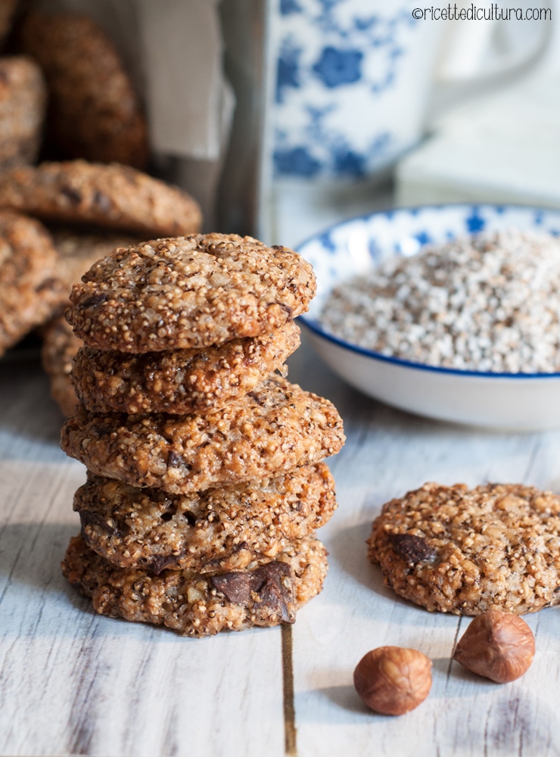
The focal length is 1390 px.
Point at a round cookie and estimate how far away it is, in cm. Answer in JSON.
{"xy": [208, 440], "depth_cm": 28.0}
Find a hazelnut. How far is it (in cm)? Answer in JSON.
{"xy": [496, 646], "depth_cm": 27.7}
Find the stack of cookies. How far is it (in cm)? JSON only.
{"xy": [197, 437], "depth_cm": 27.9}
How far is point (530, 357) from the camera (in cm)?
35.6
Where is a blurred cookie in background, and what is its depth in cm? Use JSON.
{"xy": [86, 89], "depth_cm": 46.1}
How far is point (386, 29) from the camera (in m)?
0.448
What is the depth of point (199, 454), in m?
0.278
